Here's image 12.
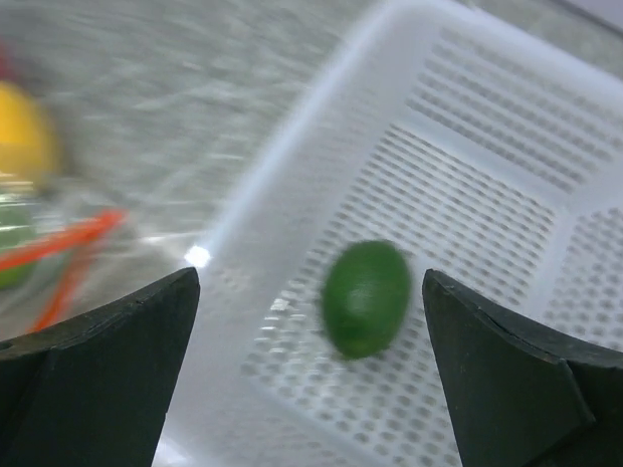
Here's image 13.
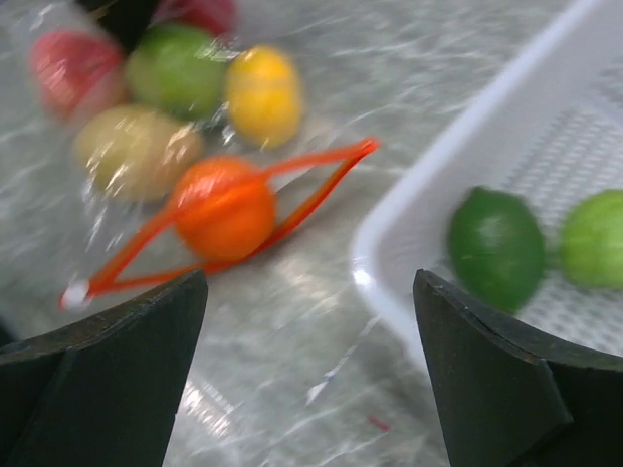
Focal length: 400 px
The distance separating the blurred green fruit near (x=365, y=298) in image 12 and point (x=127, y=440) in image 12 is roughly 7.2 inches.
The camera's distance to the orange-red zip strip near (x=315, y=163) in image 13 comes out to 13.3 inches.
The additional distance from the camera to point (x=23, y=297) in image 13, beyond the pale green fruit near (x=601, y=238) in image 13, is 2.4 inches.
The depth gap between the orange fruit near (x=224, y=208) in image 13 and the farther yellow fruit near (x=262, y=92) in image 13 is 1.6 inches.
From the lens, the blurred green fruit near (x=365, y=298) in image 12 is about 10.4 inches away.
